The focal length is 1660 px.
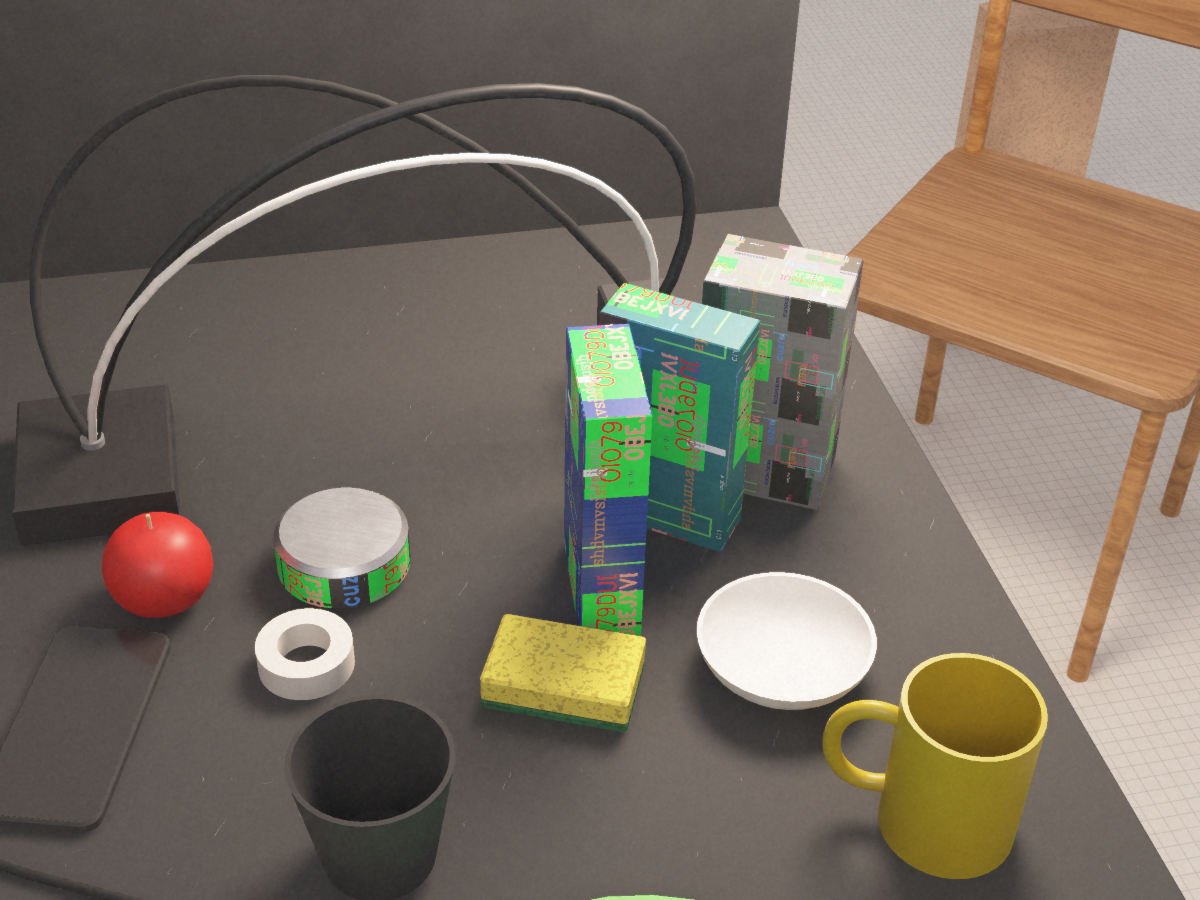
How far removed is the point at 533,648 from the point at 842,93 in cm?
255.7

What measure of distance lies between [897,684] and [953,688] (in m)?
0.101

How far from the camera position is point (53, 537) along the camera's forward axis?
1080mm

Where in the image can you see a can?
[342,548]

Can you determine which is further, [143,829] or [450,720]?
[450,720]

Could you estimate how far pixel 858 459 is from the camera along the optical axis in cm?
116.8

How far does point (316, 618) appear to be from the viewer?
1008mm

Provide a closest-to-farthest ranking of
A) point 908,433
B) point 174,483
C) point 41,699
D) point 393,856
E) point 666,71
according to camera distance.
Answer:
point 393,856
point 41,699
point 174,483
point 908,433
point 666,71

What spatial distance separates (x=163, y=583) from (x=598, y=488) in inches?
10.71

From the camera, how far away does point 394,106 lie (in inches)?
40.36

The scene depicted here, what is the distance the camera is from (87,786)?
0.918 metres

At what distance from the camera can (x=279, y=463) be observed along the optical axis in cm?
115.1

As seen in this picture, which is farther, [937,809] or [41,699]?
[41,699]

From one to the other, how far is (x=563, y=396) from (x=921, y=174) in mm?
2036

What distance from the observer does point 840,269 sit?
1052mm

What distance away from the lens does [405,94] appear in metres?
1.326

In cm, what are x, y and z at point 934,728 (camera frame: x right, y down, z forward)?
(18.6, 15.5, 92.2)

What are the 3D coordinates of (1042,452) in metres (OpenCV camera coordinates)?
(0.657, 0.004, 2.461)

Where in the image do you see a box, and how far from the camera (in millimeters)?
(606, 476), 942 millimeters
